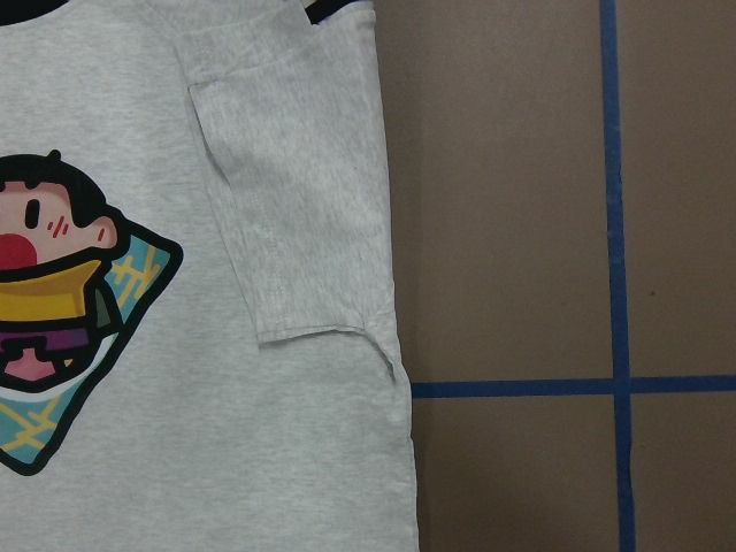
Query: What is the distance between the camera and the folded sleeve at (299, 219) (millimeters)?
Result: 337
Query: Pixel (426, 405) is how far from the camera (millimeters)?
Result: 337
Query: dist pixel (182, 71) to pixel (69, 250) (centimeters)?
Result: 14.0
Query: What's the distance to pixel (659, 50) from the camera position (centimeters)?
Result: 33.4
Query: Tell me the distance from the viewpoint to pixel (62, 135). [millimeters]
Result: 355
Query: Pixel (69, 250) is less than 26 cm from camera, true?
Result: No.
